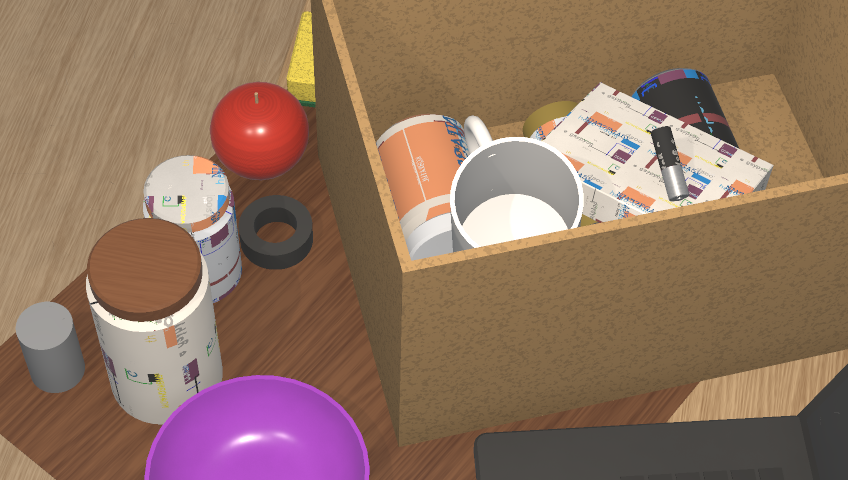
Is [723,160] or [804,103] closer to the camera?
[723,160]

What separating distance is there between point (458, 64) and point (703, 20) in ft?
0.631

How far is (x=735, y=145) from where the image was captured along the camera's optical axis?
1262 mm

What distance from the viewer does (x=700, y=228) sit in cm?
104.3

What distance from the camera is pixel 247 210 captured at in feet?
4.157

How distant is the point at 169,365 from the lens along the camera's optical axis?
1117mm

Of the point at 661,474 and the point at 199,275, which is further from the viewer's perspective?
the point at 661,474

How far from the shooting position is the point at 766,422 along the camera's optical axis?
1184 mm

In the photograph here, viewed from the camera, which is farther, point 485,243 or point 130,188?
point 130,188

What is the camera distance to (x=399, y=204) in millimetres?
1226

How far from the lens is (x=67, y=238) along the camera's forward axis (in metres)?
2.184

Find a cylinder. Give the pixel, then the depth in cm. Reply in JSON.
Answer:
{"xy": [50, 347], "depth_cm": 115.1}

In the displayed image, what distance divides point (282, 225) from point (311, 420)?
0.178 metres

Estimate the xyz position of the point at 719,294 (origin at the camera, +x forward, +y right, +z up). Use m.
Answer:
(1.118, 0.193, -0.036)

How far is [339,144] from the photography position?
1.175m

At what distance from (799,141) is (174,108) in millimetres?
1163

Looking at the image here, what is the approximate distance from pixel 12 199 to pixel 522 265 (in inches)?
52.43

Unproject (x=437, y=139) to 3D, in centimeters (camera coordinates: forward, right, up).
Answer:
(124.0, 1.0, 7.3)
